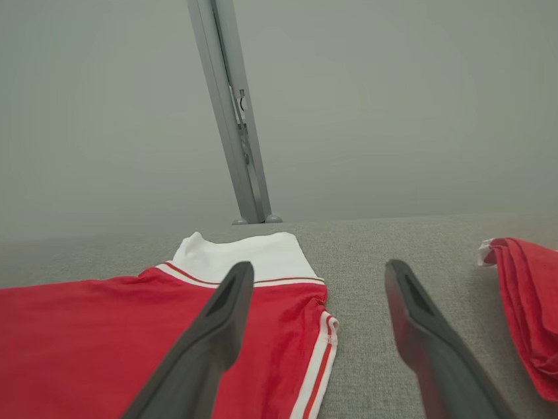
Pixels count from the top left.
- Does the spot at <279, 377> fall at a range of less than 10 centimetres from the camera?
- No.
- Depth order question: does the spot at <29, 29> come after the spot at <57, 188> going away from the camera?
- No.
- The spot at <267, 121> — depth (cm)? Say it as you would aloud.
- Sixty-seven centimetres.
